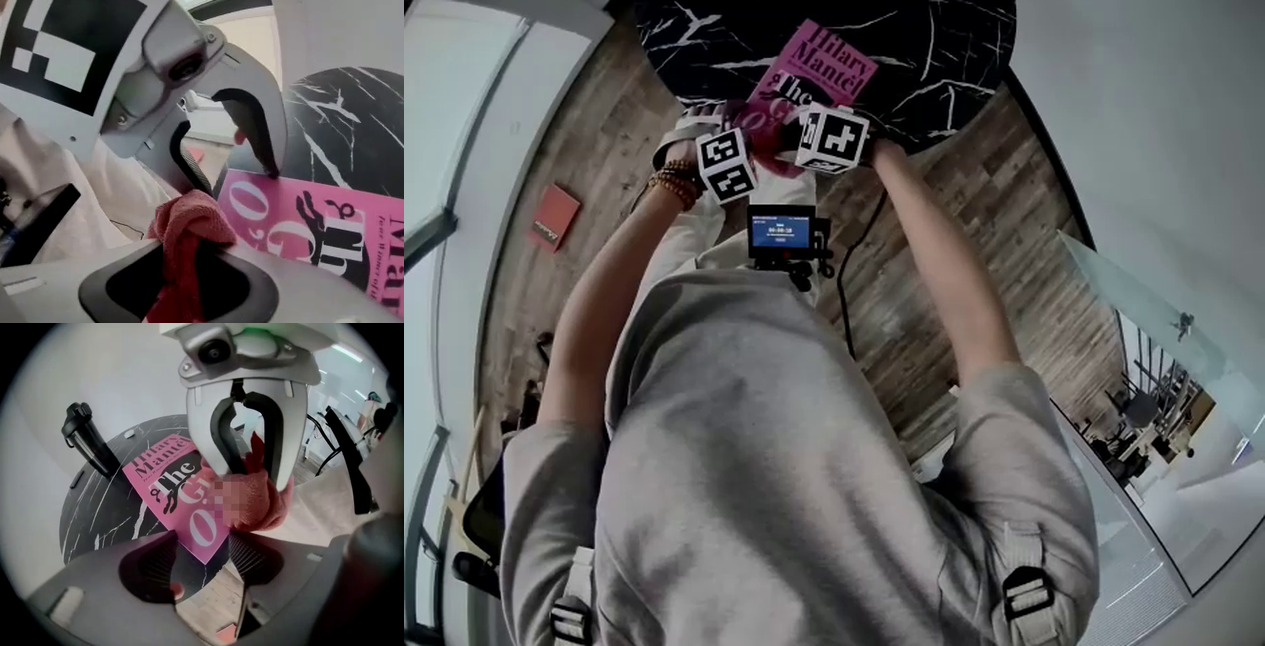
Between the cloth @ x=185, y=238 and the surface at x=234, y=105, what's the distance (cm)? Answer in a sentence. The distance of the cloth @ x=185, y=238 from the surface at x=234, y=105 is about 11.9 cm.
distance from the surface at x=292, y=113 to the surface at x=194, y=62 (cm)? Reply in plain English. Straight-line distance, the surface at x=292, y=113 to the surface at x=194, y=62: 20.2 cm.
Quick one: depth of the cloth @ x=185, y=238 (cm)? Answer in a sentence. The depth of the cloth @ x=185, y=238 is 7.0 cm.
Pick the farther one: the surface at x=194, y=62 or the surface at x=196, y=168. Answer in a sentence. Checking the surface at x=194, y=62 against the surface at x=196, y=168, the farther from the camera turns out to be the surface at x=196, y=168.
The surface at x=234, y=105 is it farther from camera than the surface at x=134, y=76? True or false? True.
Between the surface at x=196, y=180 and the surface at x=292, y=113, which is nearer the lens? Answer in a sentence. Between the surface at x=292, y=113 and the surface at x=196, y=180, the lens is nearest to the surface at x=196, y=180.
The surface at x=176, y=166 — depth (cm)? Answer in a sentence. From the lens, the surface at x=176, y=166 is about 11.9 cm away.
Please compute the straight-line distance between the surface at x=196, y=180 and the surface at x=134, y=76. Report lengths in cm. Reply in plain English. Straight-line distance, the surface at x=196, y=180 to the surface at x=134, y=76: 9.4 cm.
